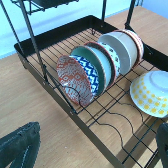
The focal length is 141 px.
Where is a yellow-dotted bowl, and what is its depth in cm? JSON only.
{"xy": [156, 93], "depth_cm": 28.8}
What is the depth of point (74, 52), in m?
0.32
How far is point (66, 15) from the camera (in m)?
0.51
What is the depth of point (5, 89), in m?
0.36
